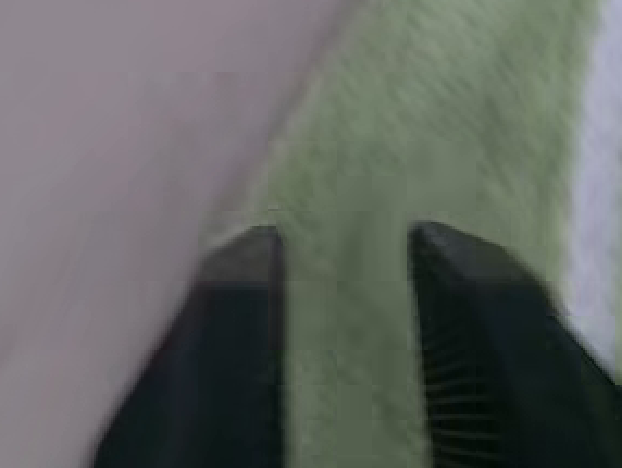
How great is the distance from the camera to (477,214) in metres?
0.156

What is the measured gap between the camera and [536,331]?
7.5 centimetres

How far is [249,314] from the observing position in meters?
0.074

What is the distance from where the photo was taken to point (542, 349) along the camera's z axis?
0.073 meters

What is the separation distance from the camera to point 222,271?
8.2 centimetres
